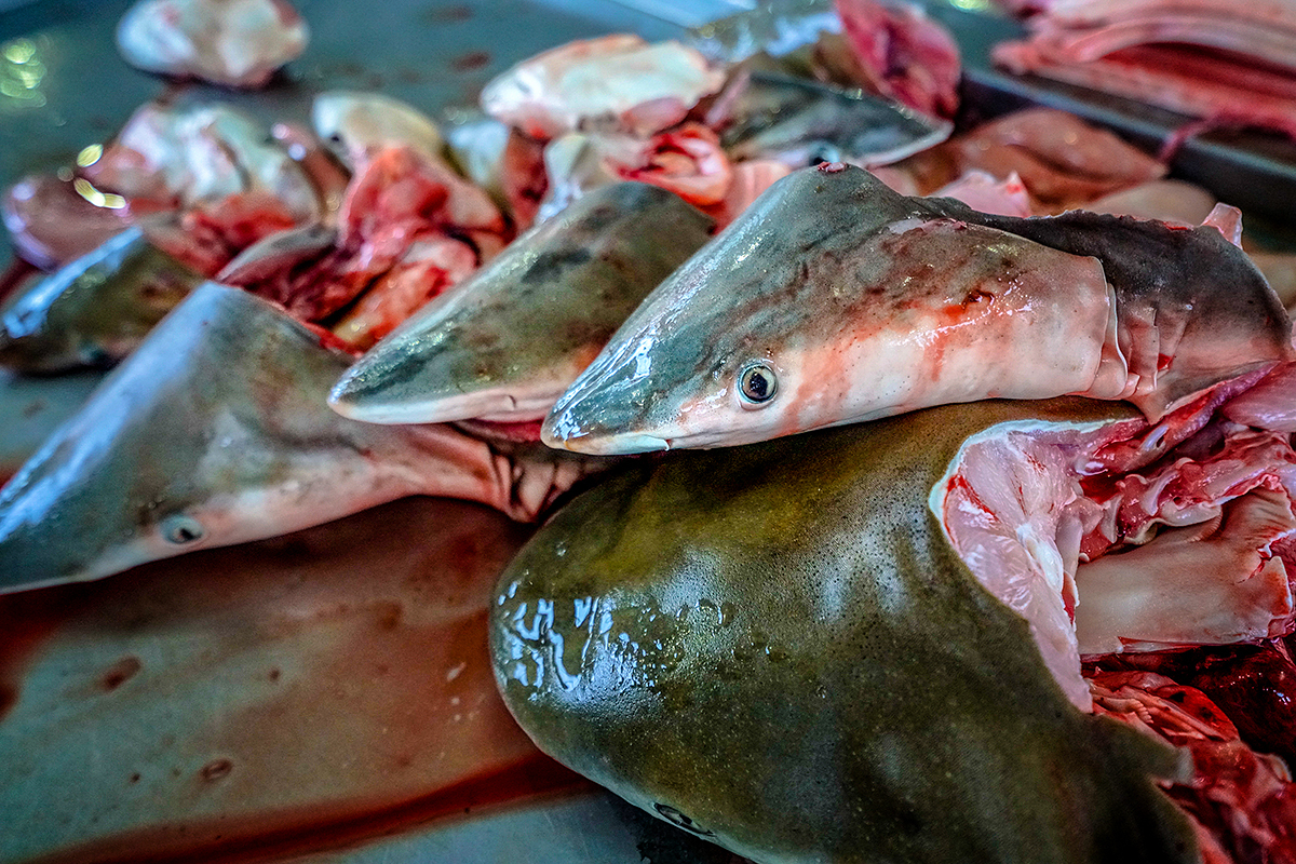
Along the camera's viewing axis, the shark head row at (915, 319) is 31 cm out.
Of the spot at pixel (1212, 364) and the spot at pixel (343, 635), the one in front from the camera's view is the spot at pixel (1212, 364).
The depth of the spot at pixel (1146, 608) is 35 cm.
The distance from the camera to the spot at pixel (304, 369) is 42 cm.
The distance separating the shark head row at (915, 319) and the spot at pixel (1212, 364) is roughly 10 cm.
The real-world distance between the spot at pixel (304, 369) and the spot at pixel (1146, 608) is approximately 31 cm.
